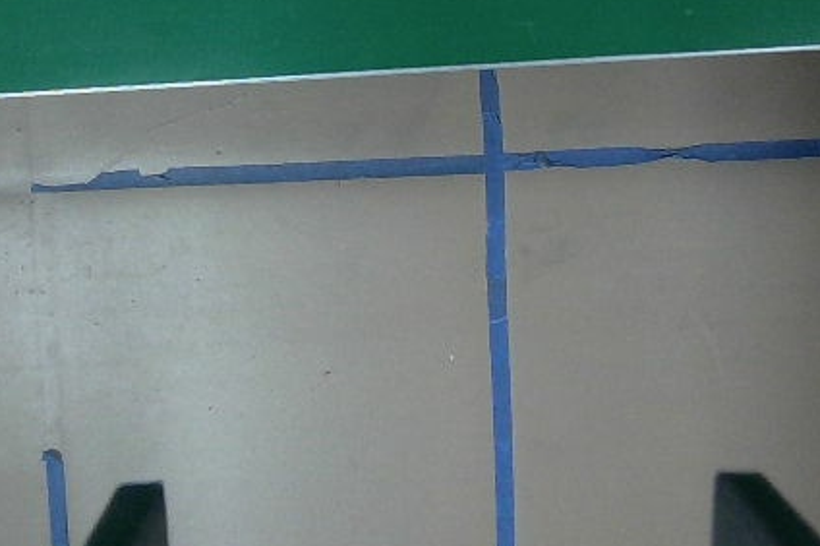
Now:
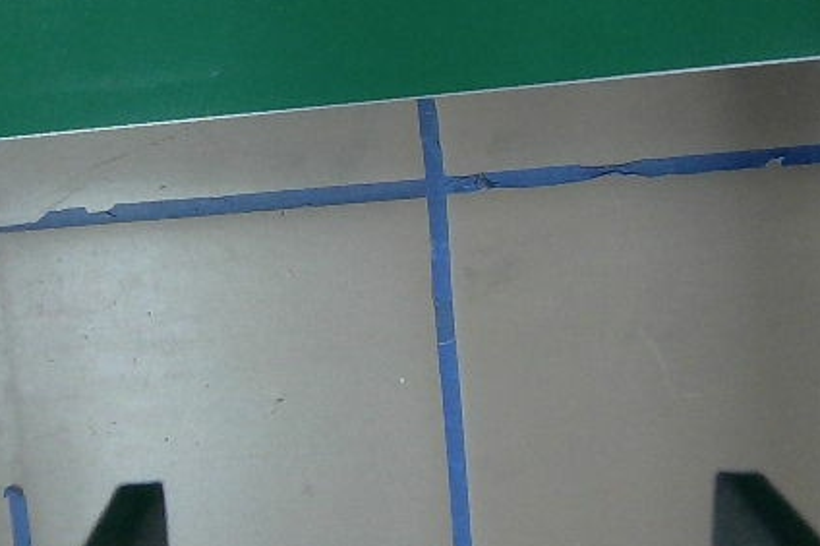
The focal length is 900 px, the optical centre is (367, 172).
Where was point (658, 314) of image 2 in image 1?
[712, 300]
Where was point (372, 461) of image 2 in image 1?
[417, 439]
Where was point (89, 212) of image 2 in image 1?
[143, 174]
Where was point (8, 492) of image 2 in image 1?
[46, 456]
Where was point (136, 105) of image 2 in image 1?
[207, 62]
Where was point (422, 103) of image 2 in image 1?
[484, 77]
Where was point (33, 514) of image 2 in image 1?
[70, 479]
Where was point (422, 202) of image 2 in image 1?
[480, 178]
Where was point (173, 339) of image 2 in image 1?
[221, 307]
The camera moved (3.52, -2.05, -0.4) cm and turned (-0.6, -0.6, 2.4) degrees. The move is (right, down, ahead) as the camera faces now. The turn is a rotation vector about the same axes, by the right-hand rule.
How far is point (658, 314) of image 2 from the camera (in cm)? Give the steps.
Match in image 1: (712, 300)
Lens distortion: small
Corrected for the turn = (712, 300) rotated by (0.6, 0.6, -2.4) degrees = (727, 276)
Parallax in x = 727 - 658 = 69 px
Pixels from centre = 727 - 367 = 360 px
Depth = (focal length × move right - pixels from centre × move ahead) / parallax = (900 × 3.52 - 360 × (-0.4)) / 69 = (3168 - (-144)) / 69 = 3312 / 69 = 48.0 cm
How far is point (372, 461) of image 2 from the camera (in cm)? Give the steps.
Match in image 1: (417, 439)
Lens distortion: small
Corrected for the turn = (417, 439) rotated by (0.6, 0.6, -2.4) degrees = (437, 426)
Parallax in x = 437 - 372 = 65 px
Pixels from centre = 437 - 367 = 70 px
Depth = (focal length × move right - pixels from centre × move ahead) / parallax = (900 × 3.52 - 70 × (-0.4)) / 65 = (3168 - (-28)) / 65 = 3196 / 65 = 49.2 cm
